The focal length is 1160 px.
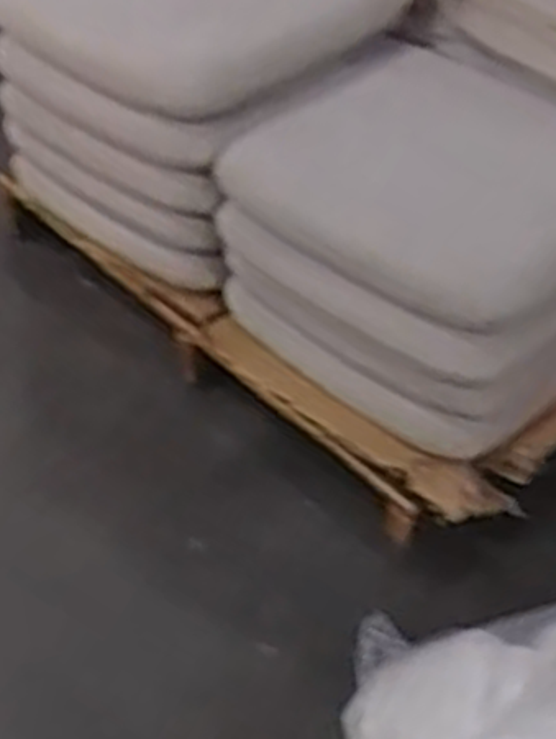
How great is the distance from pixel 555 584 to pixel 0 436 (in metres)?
0.801

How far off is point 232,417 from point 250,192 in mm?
339

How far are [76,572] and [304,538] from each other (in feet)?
0.998

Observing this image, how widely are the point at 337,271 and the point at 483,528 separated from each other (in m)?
0.362

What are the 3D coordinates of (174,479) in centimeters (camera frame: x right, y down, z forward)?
(-14.4, 15.4, 161.8)

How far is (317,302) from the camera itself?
142.4cm

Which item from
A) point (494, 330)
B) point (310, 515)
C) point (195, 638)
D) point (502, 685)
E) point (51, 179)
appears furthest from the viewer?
point (51, 179)

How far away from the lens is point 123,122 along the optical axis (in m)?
1.547

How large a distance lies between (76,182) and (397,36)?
489 mm

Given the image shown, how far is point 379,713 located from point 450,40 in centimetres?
90.9

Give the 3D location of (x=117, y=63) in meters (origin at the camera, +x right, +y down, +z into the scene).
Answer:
(-0.211, -0.395, 1.588)

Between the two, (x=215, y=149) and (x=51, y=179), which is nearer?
(x=215, y=149)

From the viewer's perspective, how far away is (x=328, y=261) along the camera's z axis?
1380 millimetres

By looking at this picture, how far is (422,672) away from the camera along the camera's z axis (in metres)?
1.192

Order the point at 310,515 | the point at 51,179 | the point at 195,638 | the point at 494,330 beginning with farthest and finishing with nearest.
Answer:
the point at 51,179 → the point at 310,515 → the point at 195,638 → the point at 494,330

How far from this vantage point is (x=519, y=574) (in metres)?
1.410

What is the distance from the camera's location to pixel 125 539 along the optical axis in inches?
59.32

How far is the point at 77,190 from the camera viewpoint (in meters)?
1.685

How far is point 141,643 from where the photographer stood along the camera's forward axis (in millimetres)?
1419

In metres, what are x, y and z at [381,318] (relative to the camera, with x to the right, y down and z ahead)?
(0.118, -0.056, 1.355)

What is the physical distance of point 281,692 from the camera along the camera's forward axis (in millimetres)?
1314

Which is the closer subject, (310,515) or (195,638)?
(195,638)

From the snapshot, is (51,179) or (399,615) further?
(51,179)
